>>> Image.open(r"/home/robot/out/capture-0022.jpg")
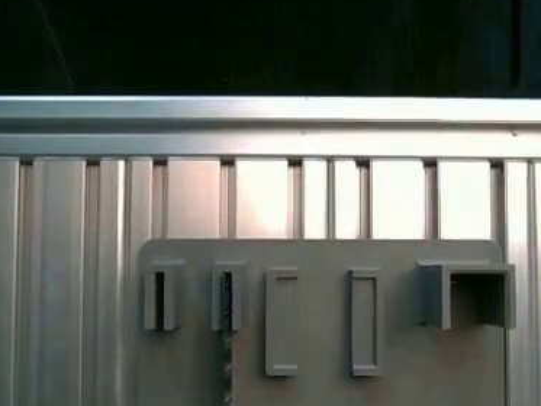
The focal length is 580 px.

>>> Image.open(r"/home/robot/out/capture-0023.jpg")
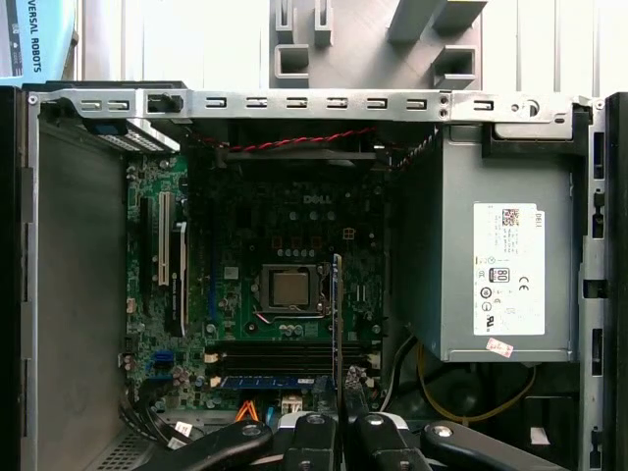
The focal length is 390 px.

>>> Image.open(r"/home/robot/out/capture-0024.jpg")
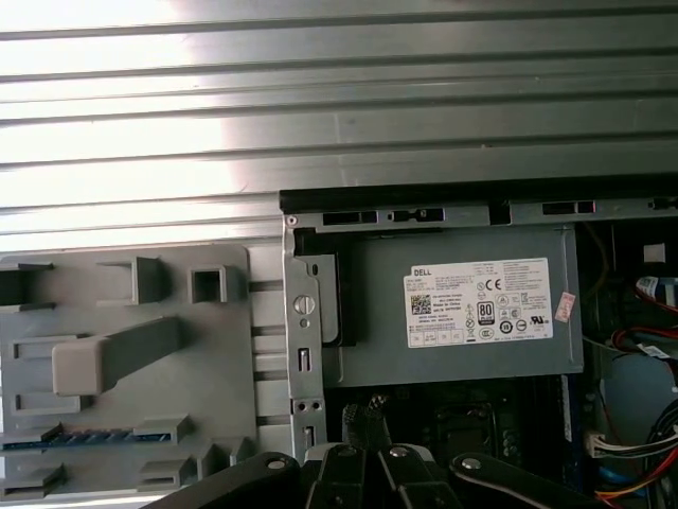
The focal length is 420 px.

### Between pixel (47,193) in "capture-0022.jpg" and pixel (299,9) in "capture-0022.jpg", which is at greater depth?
pixel (299,9) in "capture-0022.jpg"

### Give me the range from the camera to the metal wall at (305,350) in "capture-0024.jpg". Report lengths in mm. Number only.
204

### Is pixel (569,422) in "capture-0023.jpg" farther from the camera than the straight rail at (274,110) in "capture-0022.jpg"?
Nope.

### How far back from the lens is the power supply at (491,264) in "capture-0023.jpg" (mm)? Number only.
228

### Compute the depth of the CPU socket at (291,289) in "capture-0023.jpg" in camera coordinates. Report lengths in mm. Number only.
363

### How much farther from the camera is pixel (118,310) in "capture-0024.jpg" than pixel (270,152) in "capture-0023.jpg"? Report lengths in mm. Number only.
139

